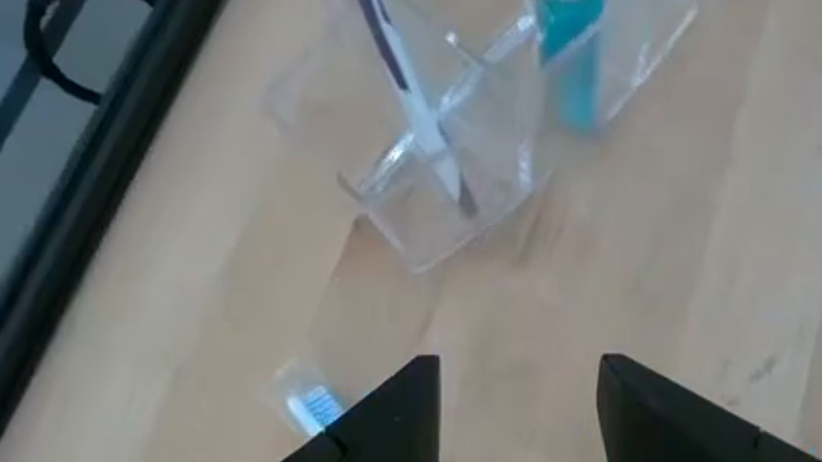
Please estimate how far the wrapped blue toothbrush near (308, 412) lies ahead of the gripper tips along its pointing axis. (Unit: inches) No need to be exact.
~4 in.
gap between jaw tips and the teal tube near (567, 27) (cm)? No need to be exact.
~13 cm.
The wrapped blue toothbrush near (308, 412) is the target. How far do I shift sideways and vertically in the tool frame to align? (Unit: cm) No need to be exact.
7 cm to the left, 7 cm down.
